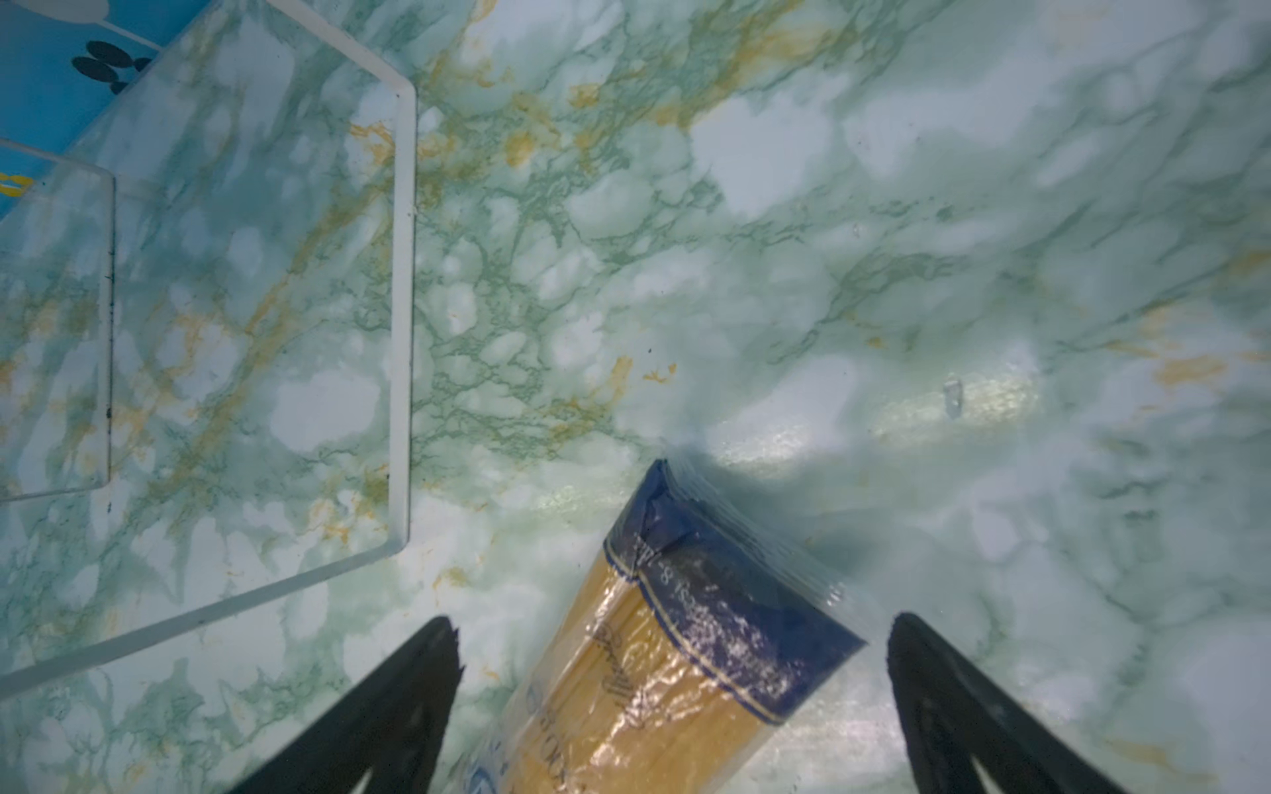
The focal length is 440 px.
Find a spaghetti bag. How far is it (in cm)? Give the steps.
Pixel: (695, 646)
Opposite edges: (563, 622), (758, 746)
Apparent size = sqrt((758 - 563)**2 + (746 - 622)**2) = 231 px
True size ~ 6.6 cm
Depth = focal length * true size / apparent size = 440 * 6.6 / 231 = 12.6 cm
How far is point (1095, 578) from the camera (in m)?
0.121
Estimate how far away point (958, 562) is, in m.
0.132
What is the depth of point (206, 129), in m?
0.269
